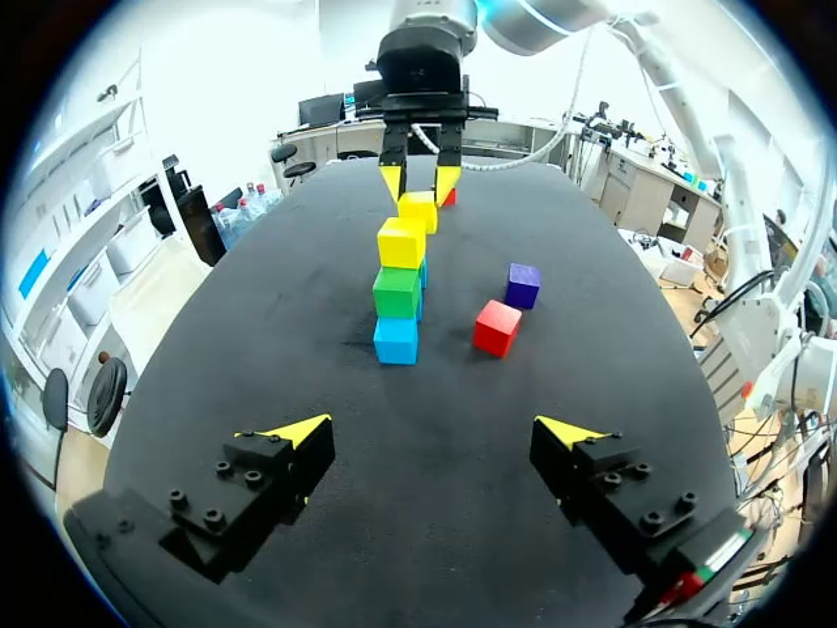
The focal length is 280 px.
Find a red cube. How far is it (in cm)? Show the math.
Position in the image: (498, 321)
Opposite edges: (486, 351), (505, 305)
Span in pixels = sqrt((505 - 486)**2 + (351 - 305)**2) = 50 px
True span ~ 4.1 cm
Distance from the camera = focal length * true span / span in pixels = 280 * 4.1 / 50 = 23.0 cm
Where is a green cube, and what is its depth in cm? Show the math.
Position in the image: (396, 288)
Opposite edges: (395, 316), (398, 268)
Span in pixels = sqrt((398 - 395)**2 + (316 - 268)**2) = 48 px
True span ~ 3.7 cm
Distance from the camera = focal length * true span / span in pixels = 280 * 3.7 / 48 = 21.6 cm
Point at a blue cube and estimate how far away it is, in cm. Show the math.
Position in the image: (396, 334)
Opposite edges: (396, 319), (396, 364)
Span in pixels = 364 - 319 = 45 px
True span ~ 3.6 cm
Distance from the camera = focal length * true span / span in pixels = 280 * 3.6 / 45 = 22.4 cm
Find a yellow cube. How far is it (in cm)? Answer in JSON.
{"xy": [402, 241], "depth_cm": 19.2}
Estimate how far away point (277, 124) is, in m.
2.071
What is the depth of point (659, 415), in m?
0.173
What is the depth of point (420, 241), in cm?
20.0
